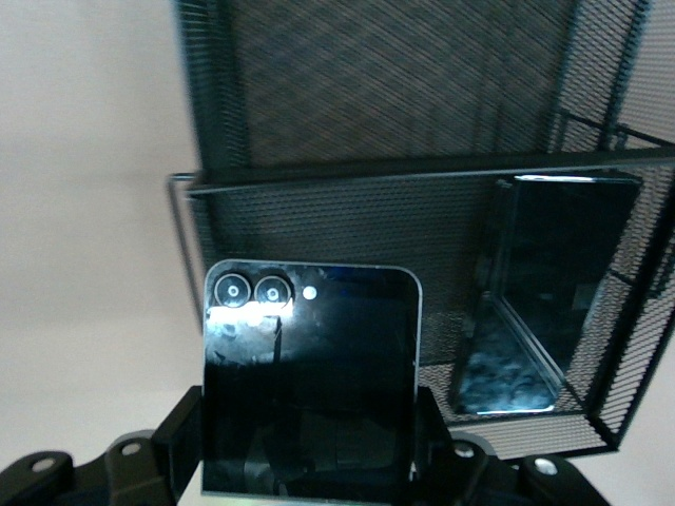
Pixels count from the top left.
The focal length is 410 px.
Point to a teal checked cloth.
There isn't a teal checked cloth in this view.
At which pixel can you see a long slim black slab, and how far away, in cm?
(538, 305), 22.1 cm
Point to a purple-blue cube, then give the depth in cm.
I don't see a purple-blue cube.
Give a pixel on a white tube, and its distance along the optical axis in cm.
This photo doesn't show any white tube.
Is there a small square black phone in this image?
Yes
